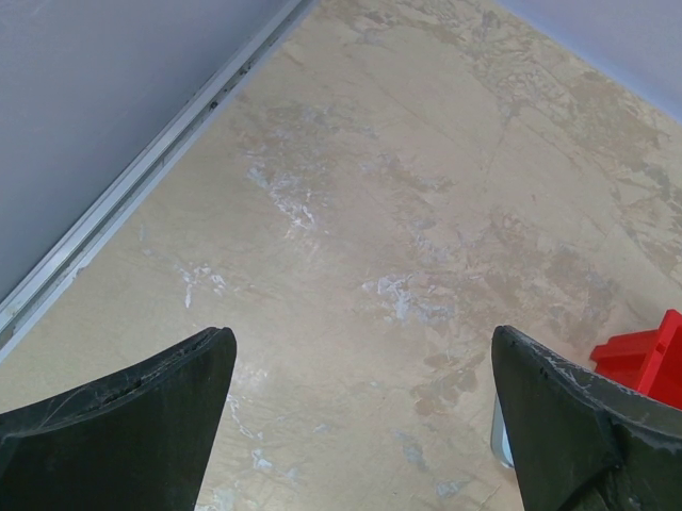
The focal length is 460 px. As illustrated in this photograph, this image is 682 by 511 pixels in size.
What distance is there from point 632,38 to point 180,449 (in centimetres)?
54.3

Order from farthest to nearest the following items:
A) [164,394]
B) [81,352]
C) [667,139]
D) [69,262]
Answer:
[667,139] → [69,262] → [81,352] → [164,394]

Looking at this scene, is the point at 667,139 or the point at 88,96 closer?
the point at 88,96

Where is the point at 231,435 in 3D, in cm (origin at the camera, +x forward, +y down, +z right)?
(34.0, 13.2, -7.9)

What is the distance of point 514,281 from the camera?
397 mm

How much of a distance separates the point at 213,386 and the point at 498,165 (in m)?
0.371

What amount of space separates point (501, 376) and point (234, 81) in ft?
1.235

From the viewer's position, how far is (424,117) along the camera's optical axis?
43.4 cm

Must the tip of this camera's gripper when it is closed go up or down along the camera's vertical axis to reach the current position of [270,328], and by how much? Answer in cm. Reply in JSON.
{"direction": "down", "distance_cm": 3.1}

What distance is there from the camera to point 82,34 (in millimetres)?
312

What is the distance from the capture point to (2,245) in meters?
0.358

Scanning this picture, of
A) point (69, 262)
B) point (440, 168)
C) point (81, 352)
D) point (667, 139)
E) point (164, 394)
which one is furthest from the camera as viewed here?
point (667, 139)

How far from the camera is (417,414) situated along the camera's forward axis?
35.7 centimetres

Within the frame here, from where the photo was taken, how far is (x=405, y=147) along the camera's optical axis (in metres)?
0.422

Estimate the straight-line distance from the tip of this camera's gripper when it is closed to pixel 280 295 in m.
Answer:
0.231

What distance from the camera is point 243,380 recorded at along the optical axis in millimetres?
352

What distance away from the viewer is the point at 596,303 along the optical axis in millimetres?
400

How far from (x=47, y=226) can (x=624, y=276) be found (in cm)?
50.3

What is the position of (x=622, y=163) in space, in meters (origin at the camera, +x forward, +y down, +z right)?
(0.446, -0.096, 0.292)

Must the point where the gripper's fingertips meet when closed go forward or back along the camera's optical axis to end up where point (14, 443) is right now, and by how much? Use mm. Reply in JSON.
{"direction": "back", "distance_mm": 84}

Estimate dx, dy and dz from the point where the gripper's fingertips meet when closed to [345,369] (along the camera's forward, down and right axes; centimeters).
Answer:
(21.4, 6.4, -0.2)

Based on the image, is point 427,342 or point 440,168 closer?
point 427,342

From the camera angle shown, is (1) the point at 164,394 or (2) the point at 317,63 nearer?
(1) the point at 164,394

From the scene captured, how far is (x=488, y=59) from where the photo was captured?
0.463 m

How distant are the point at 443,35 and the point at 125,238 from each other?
0.359 meters

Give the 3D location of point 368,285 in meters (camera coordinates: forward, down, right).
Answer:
(0.382, 0.025, 0.024)
